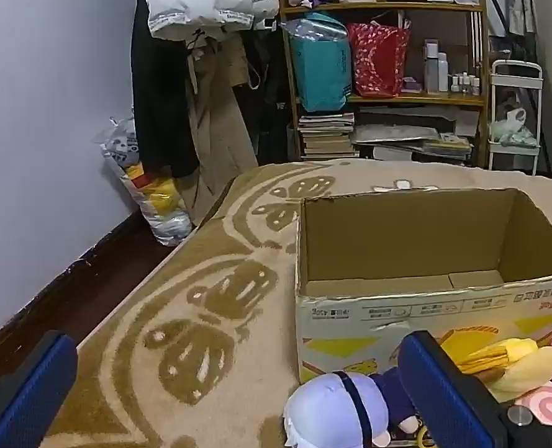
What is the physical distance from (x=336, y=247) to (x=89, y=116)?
1.087 meters

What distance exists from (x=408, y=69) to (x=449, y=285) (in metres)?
1.133

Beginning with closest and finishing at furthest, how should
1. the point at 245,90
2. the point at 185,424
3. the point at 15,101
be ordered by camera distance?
1. the point at 185,424
2. the point at 15,101
3. the point at 245,90

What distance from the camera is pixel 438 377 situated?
0.080 meters

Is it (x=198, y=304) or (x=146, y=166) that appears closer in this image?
(x=198, y=304)

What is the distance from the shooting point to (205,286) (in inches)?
18.04

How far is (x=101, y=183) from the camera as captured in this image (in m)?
1.246

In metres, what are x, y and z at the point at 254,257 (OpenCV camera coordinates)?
(-0.028, 0.043, 0.502)

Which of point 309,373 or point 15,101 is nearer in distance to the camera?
point 309,373

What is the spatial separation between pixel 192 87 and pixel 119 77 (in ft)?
1.109

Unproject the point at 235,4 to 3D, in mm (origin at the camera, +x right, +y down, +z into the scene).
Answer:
(-94, -579, 890)

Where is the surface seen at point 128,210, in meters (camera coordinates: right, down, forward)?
(-0.566, -0.052, 1.398)

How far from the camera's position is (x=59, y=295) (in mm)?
1086

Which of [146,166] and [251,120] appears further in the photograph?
[251,120]

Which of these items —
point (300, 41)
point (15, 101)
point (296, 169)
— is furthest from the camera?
point (300, 41)

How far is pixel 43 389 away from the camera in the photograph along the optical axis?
0.073 m

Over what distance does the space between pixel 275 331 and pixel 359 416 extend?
168 mm

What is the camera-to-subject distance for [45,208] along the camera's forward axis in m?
1.033

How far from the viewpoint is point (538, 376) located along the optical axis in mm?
209

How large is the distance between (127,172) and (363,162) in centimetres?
80.4

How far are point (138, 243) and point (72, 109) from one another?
0.576 metres

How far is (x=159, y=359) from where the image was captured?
360mm

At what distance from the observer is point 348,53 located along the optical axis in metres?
1.159
